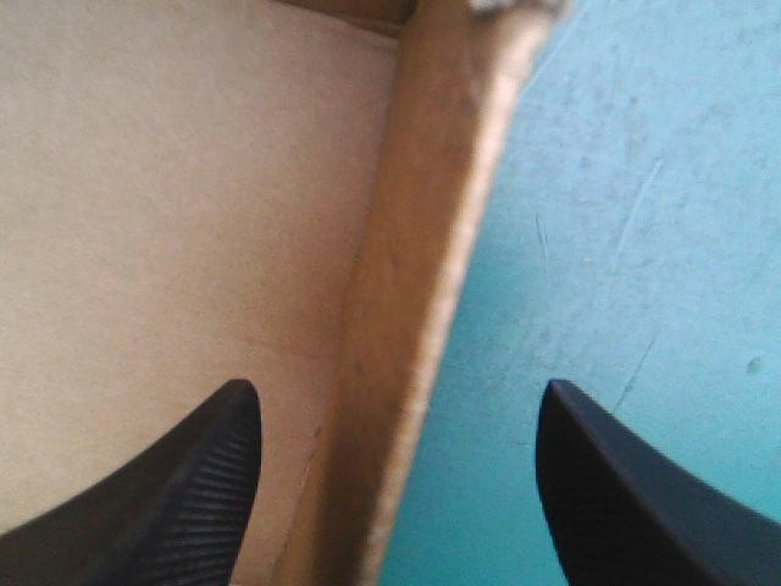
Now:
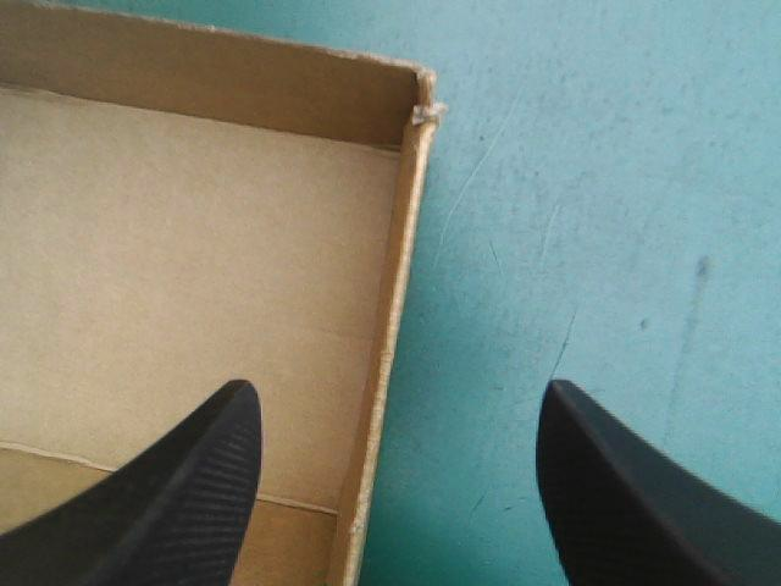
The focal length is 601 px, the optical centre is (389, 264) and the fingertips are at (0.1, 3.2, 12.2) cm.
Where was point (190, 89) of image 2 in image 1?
out of view
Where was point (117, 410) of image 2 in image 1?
out of view
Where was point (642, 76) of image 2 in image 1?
out of view
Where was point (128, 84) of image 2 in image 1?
out of view
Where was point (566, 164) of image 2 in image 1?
[687, 87]
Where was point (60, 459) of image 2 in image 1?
out of view
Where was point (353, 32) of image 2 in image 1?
out of view
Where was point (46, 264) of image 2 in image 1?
out of view
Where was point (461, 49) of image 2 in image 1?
out of view
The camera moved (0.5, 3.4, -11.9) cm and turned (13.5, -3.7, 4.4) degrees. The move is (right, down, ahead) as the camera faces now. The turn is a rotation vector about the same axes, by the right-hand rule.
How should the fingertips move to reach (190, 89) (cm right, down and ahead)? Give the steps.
In image 1: out of view, so can't triangulate
Estimated depth ≈ 25.4 cm
Right of the camera = (x − centre x) × depth / focal length = (190 − 389) × 25.4 / 601 = -8.4 cm
Down from the camera = (y − centre y) × depth / focal length = (89 − 264) × 25.4 / 601 = -7.4 cm
From the fingertips = (right, down, depth) − fingertips = (-8.4, -7.4, 25.4) − (0.1, 3.2, 12.2) = (-8.5, -10.6, 13.2) cm
If I closed now, would that point be between the fingertips? no
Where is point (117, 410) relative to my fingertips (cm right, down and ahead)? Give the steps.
In image 1: out of view, so can't triangulate
Estimated depth ≈ 28.2 cm
Right of the camera ≈ -12.6 cm
Down from the camera ≈ 6.8 cm
From the fingertips = (right, down, depth) − fingertips = (-12.6, 6.8, 28.2) − (0.1, 3.2, 12.2) = (-12.7, 3.6, 16.0) cm
If I closed now, would that point be between the fingertips? no
